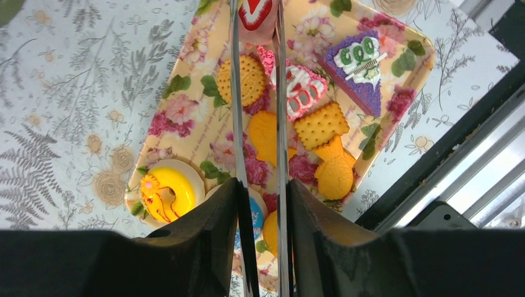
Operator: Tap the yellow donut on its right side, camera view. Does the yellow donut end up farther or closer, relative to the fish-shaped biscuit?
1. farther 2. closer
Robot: 1
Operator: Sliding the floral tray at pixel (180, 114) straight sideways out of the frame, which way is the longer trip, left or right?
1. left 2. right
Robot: 2
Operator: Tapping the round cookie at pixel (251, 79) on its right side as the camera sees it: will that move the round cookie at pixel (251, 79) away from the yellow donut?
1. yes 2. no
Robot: 2
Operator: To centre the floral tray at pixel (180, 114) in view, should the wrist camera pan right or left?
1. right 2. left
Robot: 2
